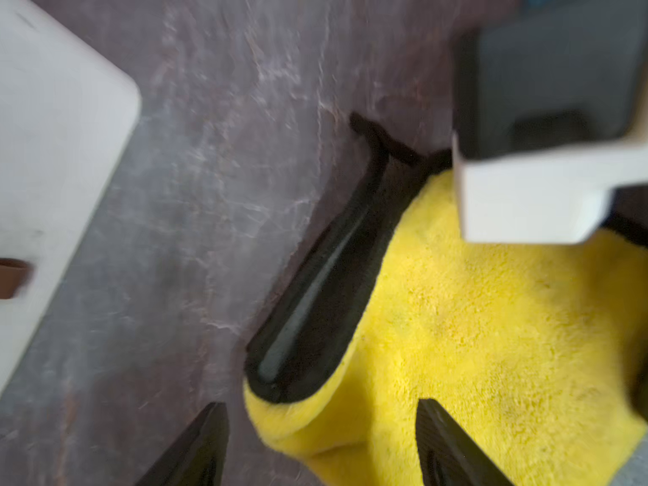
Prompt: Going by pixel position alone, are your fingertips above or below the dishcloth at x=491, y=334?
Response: Below

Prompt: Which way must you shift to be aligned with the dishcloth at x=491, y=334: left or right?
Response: Right

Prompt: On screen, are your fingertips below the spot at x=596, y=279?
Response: Yes

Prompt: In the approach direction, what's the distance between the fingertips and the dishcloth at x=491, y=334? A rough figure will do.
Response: Around 36mm

